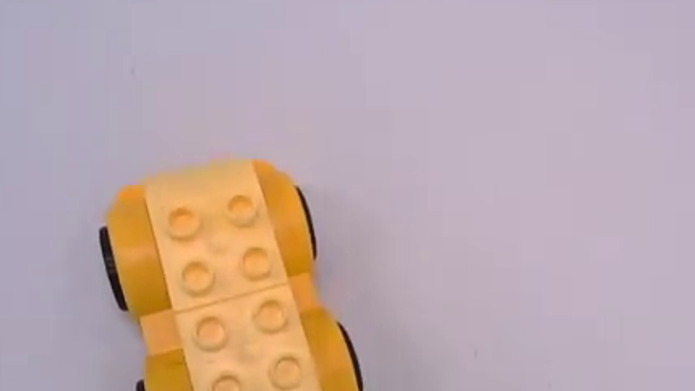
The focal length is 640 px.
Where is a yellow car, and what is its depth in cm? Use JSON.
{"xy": [240, 325], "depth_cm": 17.2}
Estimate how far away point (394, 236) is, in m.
0.237
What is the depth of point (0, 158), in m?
0.205
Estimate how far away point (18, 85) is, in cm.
21.5
